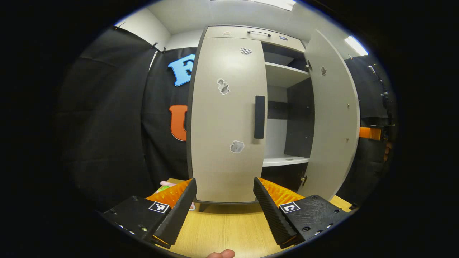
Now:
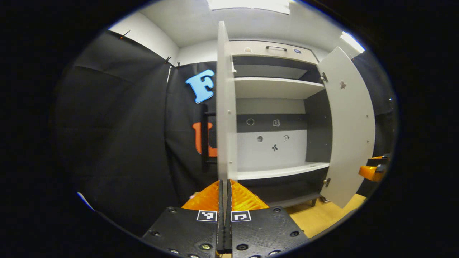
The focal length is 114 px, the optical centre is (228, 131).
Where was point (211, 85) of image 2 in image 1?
[192, 69]
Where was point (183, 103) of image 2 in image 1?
[162, 86]
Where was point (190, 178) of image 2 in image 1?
[164, 162]
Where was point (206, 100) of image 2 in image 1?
[185, 84]
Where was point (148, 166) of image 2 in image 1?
[126, 148]
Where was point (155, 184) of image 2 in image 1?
[131, 167]
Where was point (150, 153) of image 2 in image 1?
[128, 135]
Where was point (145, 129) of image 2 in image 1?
[124, 111]
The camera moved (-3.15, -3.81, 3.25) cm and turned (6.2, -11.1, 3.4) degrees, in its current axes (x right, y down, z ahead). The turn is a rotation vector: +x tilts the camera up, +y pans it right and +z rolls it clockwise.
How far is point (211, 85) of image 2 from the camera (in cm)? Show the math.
Same point in image 1: (192, 69)
Lens distortion: too large to triangulate
Depth by eye ≈ 83.5 cm
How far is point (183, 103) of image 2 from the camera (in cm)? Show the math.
Same point in image 1: (162, 86)
Lens distortion: too large to triangulate
Depth by eye ≈ 83.5 cm
